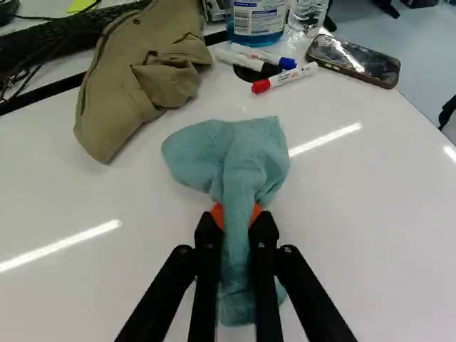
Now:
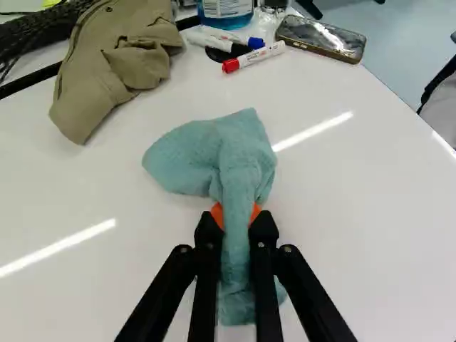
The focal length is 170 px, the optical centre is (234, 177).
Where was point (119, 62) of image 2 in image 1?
[148, 79]
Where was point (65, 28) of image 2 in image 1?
[90, 37]
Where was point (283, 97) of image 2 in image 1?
[316, 121]
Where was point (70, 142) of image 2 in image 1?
[94, 161]
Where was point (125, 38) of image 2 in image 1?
[154, 53]
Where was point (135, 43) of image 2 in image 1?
[166, 60]
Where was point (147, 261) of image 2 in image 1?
hidden
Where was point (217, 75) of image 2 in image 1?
[246, 95]
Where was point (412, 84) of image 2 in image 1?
[427, 100]
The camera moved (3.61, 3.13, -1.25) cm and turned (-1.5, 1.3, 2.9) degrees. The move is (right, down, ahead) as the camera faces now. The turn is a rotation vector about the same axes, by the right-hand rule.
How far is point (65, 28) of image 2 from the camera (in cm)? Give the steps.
In image 1: (90, 37)
Lens distortion: too large to triangulate
Depth by eye: about 30.9 cm
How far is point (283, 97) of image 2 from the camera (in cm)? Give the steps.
In image 1: (316, 121)
Lens distortion: small
With the camera's turn undone = (316, 121) rotated by (1.5, -1.3, -2.9) degrees = (309, 113)
Disparity in x = 309 - 283 = 26 px
Pixels from centre = 309 - 234 = 75 px
Depth = (focal length * move right - pixels from centre * move ahead) / disparity = (170 * 3.61 - 75 * (-1.25)) / 26 = (613.7 - (-93.75)) / 26 = 707.45 / 26 = 27.2 cm
